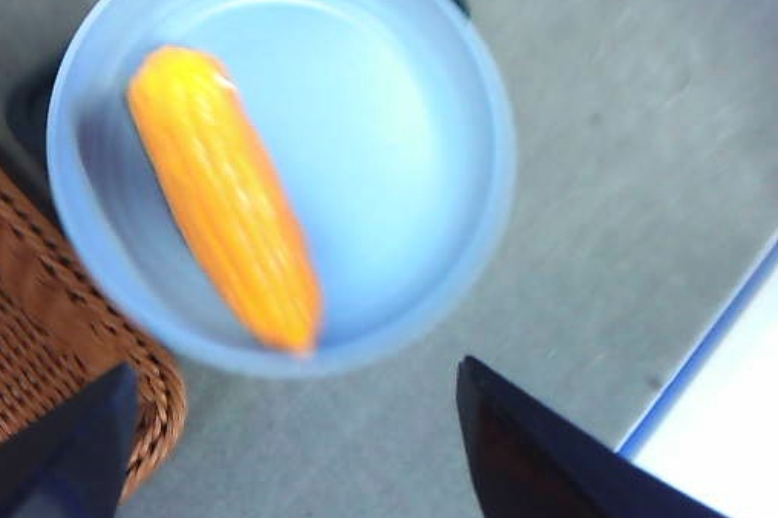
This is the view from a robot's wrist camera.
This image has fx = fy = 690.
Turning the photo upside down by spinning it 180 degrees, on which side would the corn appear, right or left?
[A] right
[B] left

[A]

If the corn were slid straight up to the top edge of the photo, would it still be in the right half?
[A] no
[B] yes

[A]

